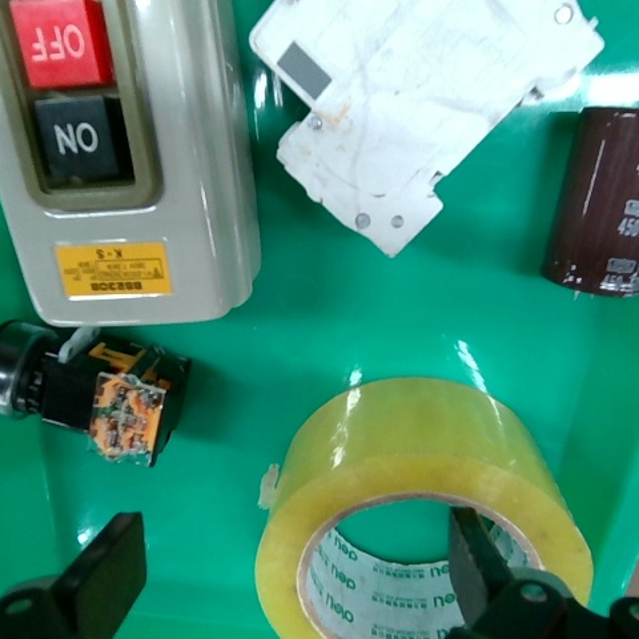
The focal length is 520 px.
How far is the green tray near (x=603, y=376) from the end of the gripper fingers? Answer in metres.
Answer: 0.117 m
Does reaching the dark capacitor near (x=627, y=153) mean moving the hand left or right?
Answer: right
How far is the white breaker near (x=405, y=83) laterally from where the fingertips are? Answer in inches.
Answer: right: 1.1 in
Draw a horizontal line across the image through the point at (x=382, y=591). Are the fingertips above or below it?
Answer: above
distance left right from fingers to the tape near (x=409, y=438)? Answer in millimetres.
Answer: right: 34 mm
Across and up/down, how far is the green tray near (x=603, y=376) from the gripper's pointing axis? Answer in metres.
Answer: right: 0.107 m, up: 0.043 m
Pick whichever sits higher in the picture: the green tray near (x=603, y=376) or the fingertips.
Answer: the green tray near (x=603, y=376)
